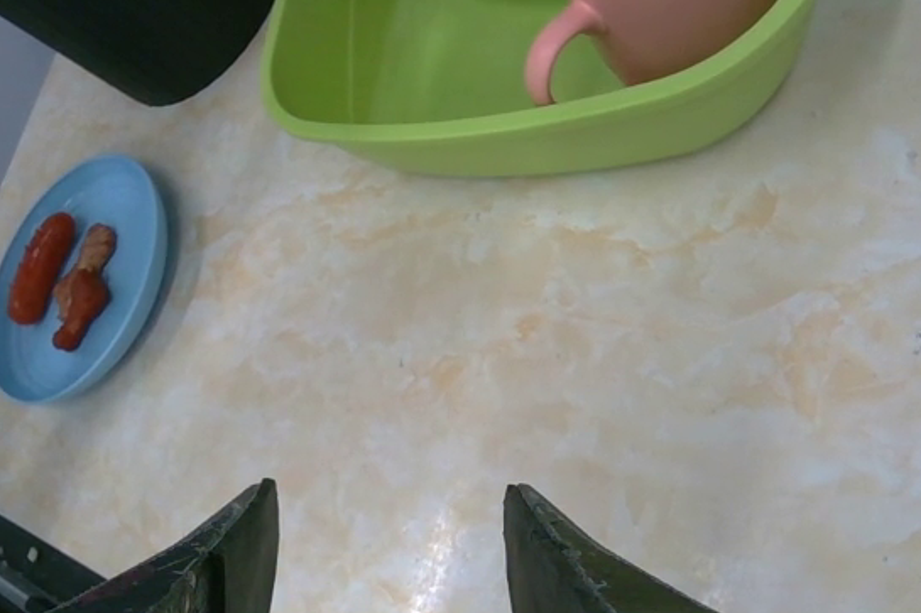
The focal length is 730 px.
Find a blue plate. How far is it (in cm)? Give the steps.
Position in the image: (107, 193)
Edge pixels: (19, 399), (136, 165)
Apparent size = sqrt((136 - 19)**2 + (399 - 165)**2) = 262 px
True size ~ 19.4 cm
Distance = focal length * true size / apparent size = 730 * 19.4 / 262 = 54.1 cm
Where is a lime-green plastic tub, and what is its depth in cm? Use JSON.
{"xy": [391, 78], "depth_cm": 44.5}
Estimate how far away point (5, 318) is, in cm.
58.0
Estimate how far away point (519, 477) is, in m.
0.339
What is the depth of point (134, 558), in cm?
45.8
